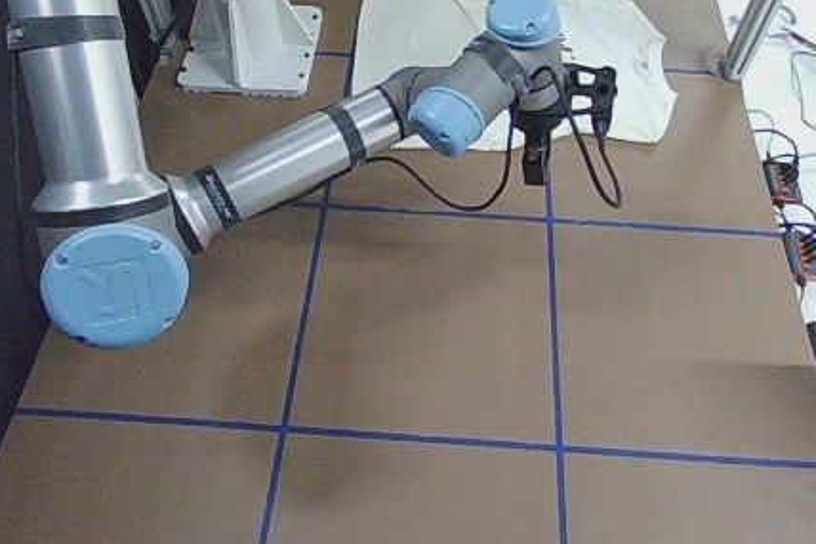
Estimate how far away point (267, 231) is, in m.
1.218
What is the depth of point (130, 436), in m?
1.010
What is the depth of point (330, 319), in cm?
111.9
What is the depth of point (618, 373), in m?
1.067
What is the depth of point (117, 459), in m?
0.994
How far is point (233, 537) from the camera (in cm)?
93.6
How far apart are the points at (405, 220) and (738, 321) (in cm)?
56.8
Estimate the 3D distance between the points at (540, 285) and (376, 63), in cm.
59.7
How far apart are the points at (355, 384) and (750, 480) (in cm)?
57.3
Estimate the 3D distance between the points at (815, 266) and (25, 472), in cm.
132.8
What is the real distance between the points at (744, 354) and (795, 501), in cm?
21.9
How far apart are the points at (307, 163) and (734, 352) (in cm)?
73.0
